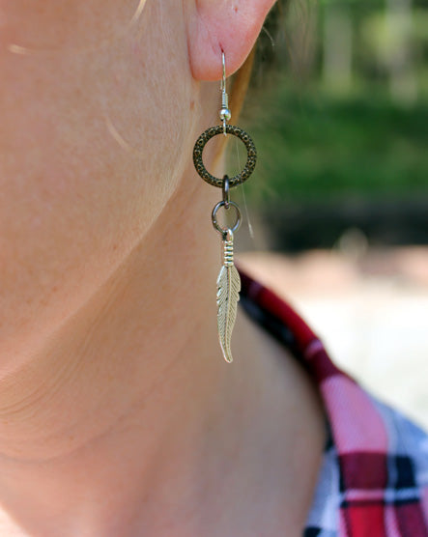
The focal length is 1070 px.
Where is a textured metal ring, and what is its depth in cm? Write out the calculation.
Pixel: (220, 131)
Edges: (193, 151), (256, 159)
Span in pixels = √((256 - 193)² + (159 - 151)²) = 64 px
True span ≈ 1.5 cm
Distance = focal length · true span / span in pixels = 1070 · 1.5 / 64 = 25.1 cm
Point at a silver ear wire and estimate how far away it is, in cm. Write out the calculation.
Pixel: (224, 97)
Edges: (222, 50), (225, 135)
Span in pixels = √((225 - 222)² + (135 - 50)²) = 85 px
True span ≈ 2.0 cm
Distance = focal length · true span / span in pixels = 1070 · 2.0 / 85 = 25.2 cm
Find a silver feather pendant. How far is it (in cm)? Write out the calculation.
Pixel: (227, 296)
Edges: (226, 360), (229, 229)
Span in pixels = √((229 - 226)² + (360 - 229)²) = 131 px
True span ≈ 3.1 cm
Distance = focal length · true span / span in pixels = 1070 · 3.1 / 131 = 25.3 cm
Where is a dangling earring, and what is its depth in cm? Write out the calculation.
Pixel: (228, 235)
Edges: (222, 52), (228, 359)
Span in pixels = √((228 - 222)² + (359 - 52)²) = 307 px
True span ≈ 7.2 cm
Distance = focal length · true span / span in pixels = 1070 · 7.2 / 307 = 25.1 cm
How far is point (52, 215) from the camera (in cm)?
22.3
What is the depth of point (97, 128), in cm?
22.4
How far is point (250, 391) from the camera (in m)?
0.301
